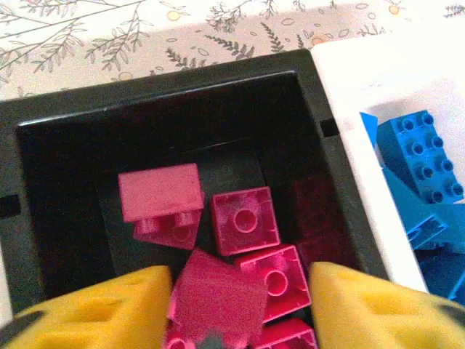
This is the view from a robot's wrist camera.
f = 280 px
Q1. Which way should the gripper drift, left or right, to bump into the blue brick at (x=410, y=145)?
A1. right

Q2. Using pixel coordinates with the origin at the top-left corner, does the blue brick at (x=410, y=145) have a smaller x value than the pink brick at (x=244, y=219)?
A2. no

